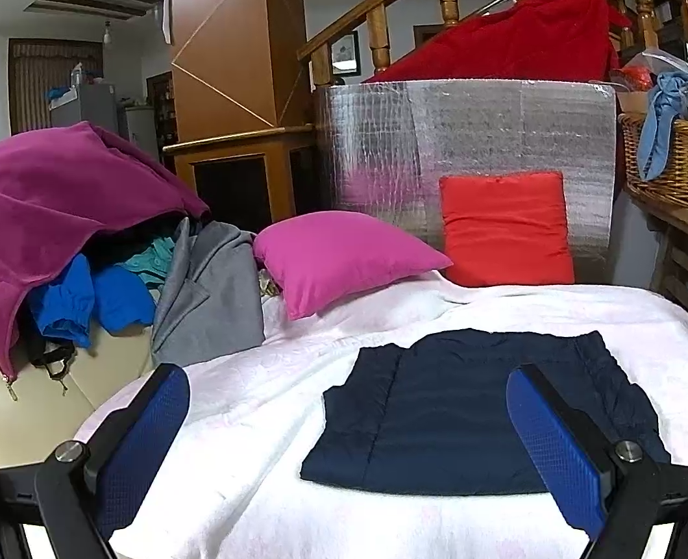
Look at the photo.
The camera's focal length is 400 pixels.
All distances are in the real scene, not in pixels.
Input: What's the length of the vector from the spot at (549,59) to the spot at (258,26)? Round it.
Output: approximately 92 cm
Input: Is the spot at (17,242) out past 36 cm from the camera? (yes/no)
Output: yes
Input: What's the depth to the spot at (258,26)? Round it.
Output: approximately 100 cm
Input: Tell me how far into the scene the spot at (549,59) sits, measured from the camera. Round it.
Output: approximately 100 cm
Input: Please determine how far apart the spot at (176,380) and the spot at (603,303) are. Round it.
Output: approximately 102 cm
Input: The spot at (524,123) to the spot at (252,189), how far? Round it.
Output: approximately 89 cm
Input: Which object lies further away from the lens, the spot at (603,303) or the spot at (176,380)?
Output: the spot at (603,303)
